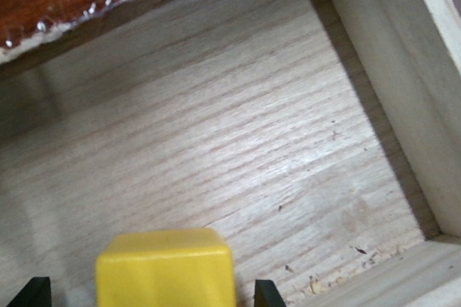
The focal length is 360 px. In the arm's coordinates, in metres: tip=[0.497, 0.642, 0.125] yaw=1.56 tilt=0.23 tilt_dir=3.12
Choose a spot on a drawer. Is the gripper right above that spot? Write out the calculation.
Drawer: pixel (205, 139)
Going straight down, the gripper lands at: (156, 289)
Offset right in the picture ≈ 0.024 m
Offset up in the picture ≈ 0.070 m
Picture right, in the arm's axes = (cos(yaw), sin(yaw)) = (cos(1.56), sin(1.56)) = (0.011, 1.000)
Picture up, in the arm's axes = (-sin(yaw), cos(yaw)) = (-1.000, 0.011)
Move = offset right * picture right + offset up * picture up = 0.024 * (0.011, 1.000) + 0.070 * (-1.000, 0.011) = (-0.070, 0.025) m
New position = tip + move = (0.497, 0.642) + (-0.070, 0.025) = (0.427, 0.667) m
Distance to move = sqrt((-0.070)^2 + 0.025^2) = 0.074 m
Lined up (within 0.02 m)? 0.074 >= 0.02, so no
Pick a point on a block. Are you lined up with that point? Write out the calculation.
Block: pixel (168, 305)
Going straight down, the gripper lands at: (156, 289)
Offset right in the picture ≈ 0.006 m
Offset up in the picture ≈ 0.004 m
Picture right, in the arm's axes = (cos(yaw), sin(yaw)) = (cos(1.56), sin(1.56)) = (0.011, 1.000)
Picture up, in the arm's axes = (-sin(yaw), cos(yaw)) = (-1.000, 0.011)
Move = offset right * picture right + offset up * picture up = 0.006 * (0.011, 1.000) + 0.004 * (-1.000, 0.011) = (-0.004, 0.006) m
New position = tip + move = (0.497, 0.642) + (-0.004, 0.006) = (0.493, 0.648) m
Distance to move = sqrt((-0.004)^2 + 0.006^2) = 0.007 m
Lined up (within 0.02 m)? 0.007 < 0.02, so yes
